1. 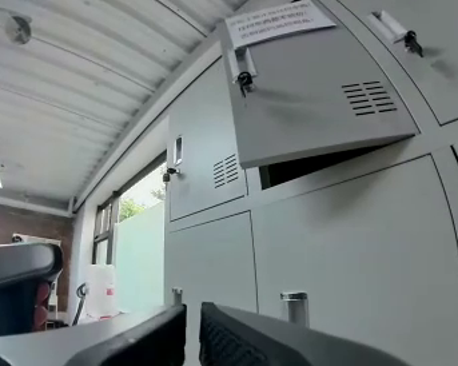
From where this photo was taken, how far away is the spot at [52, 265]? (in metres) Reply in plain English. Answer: That's 0.11 metres.
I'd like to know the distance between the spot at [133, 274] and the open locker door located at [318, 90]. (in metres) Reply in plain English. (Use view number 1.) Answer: 2.61 metres or so.
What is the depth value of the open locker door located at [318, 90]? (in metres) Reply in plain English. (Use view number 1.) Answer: Around 0.30 metres.
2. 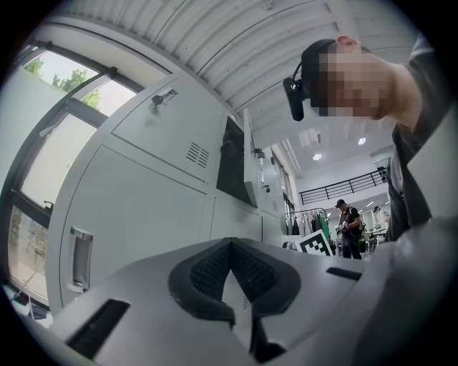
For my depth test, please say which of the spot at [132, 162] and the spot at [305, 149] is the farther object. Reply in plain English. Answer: The spot at [305, 149] is deeper.
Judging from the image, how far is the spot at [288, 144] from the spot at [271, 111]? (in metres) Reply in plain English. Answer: Close to 3.31 metres.
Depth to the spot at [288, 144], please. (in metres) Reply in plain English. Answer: It's roughly 4.01 metres from the lens.
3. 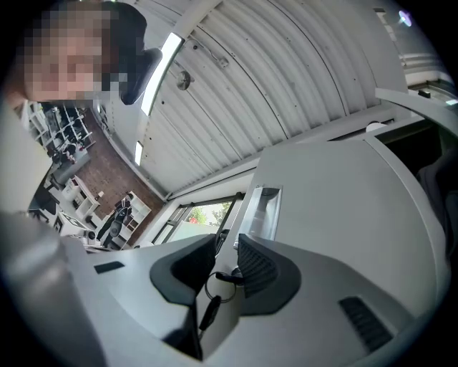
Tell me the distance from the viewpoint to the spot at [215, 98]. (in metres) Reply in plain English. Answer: 1.15 metres, roughly.
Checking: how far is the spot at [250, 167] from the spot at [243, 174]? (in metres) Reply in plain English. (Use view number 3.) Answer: I'd say 0.14 metres.
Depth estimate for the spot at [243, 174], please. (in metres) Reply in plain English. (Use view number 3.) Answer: The depth is 1.50 metres.
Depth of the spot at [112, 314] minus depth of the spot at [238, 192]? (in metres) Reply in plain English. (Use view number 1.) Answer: Estimated 0.90 metres.
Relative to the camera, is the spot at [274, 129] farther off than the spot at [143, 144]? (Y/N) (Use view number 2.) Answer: Y.
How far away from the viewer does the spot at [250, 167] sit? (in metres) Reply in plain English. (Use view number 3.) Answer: Close to 1.44 metres.
